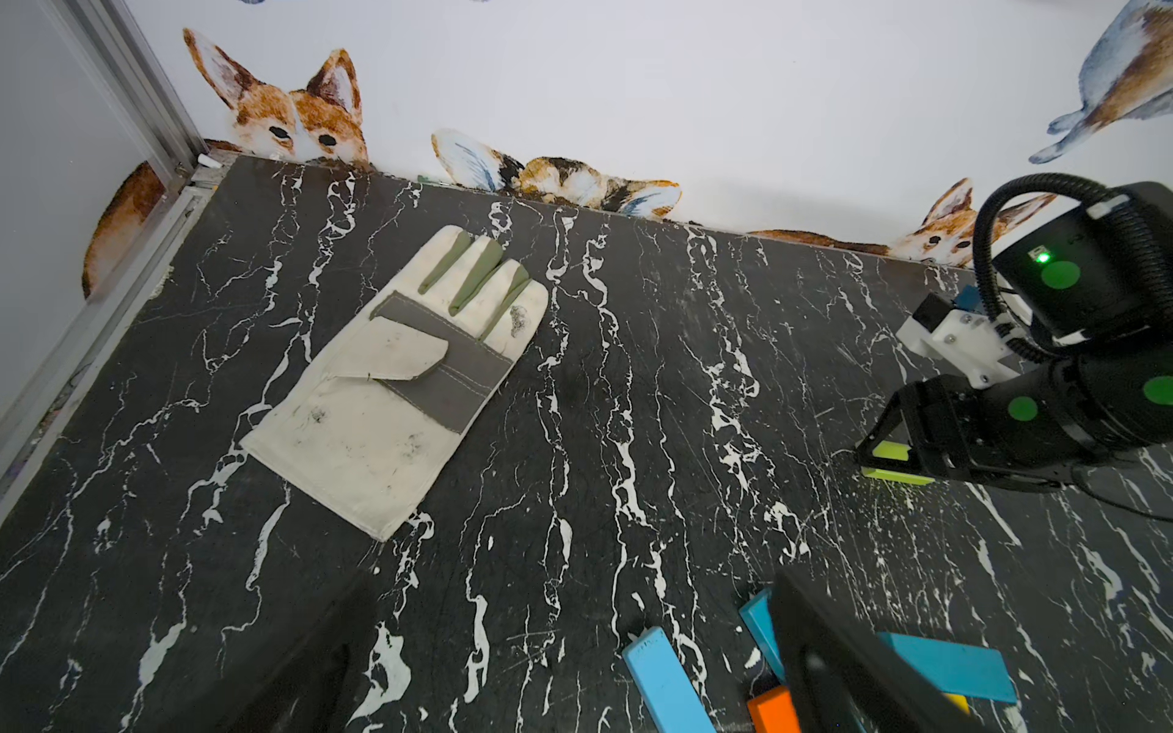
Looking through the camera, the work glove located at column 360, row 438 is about 299 millimeters away.
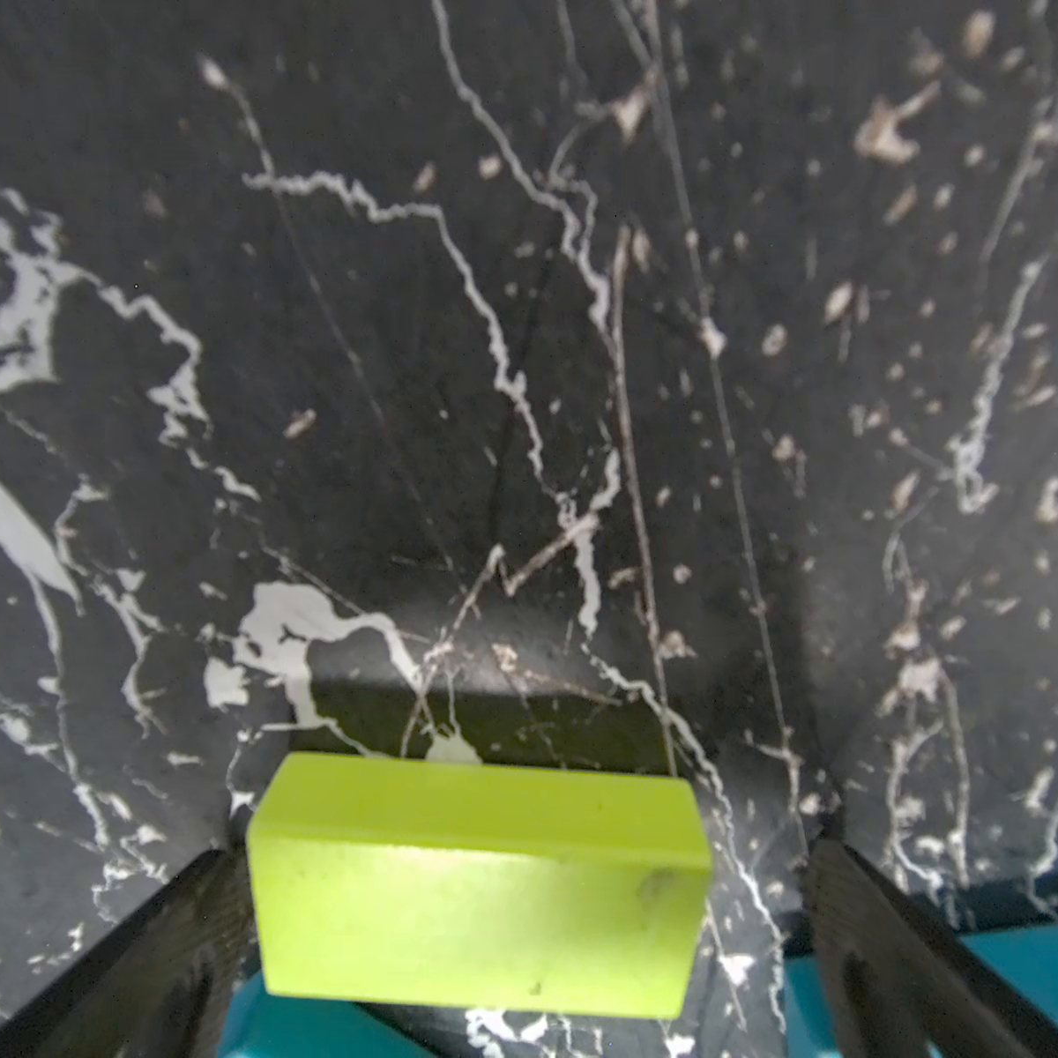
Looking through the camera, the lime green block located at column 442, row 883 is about 78 millimeters away.
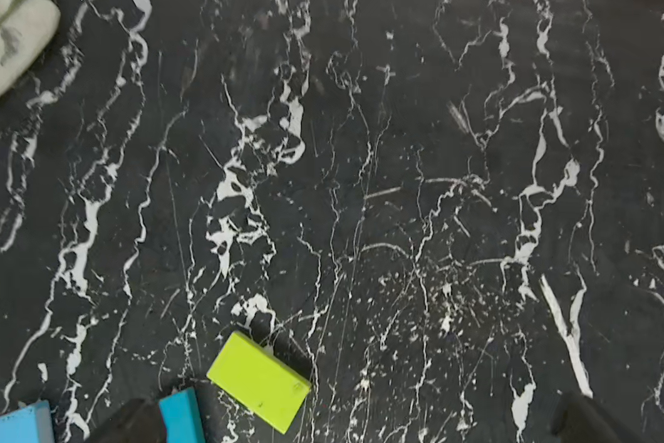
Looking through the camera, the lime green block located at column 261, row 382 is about 266 millimeters away.
